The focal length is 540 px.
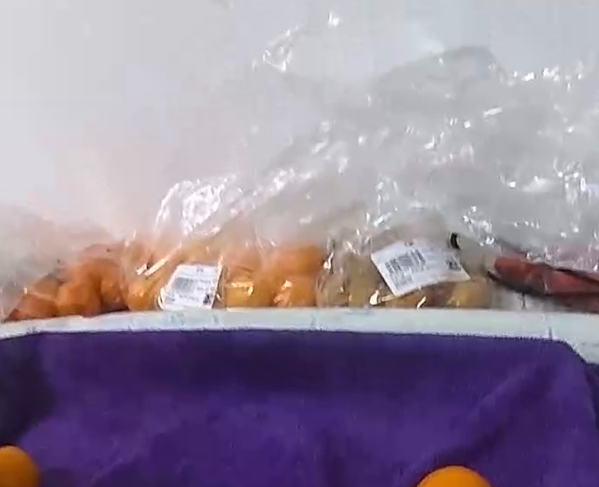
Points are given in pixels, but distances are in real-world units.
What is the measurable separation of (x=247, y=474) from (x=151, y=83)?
1.177 feet

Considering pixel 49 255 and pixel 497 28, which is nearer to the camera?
pixel 497 28

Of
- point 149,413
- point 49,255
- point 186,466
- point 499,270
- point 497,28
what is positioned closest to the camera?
point 186,466

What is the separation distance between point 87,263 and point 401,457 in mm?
350

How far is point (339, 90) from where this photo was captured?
40.9 centimetres

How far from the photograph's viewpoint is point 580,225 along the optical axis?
28.9 centimetres

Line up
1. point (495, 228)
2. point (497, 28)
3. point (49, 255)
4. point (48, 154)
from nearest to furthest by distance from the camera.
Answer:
1. point (495, 228)
2. point (497, 28)
3. point (49, 255)
4. point (48, 154)

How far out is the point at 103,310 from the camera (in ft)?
1.41

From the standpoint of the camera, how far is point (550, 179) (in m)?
0.33

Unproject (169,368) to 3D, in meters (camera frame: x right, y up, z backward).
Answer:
(-0.075, -0.067, -0.294)

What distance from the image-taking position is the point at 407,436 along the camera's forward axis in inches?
8.53

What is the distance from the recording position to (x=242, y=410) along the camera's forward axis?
265mm

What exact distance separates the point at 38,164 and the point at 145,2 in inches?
7.70

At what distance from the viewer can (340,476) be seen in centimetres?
20.7

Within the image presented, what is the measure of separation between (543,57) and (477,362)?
0.27 metres

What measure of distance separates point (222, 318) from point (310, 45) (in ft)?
0.77

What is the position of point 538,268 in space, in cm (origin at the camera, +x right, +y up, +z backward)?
(14.8, -1.1, -31.4)

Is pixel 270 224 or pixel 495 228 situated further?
pixel 270 224

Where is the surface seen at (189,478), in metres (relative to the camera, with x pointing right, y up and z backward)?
(-0.054, -0.103, -0.226)

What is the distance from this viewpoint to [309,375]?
26.3 centimetres

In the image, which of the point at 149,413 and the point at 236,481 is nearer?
the point at 236,481

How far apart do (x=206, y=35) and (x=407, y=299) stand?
289 millimetres

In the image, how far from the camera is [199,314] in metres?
0.33
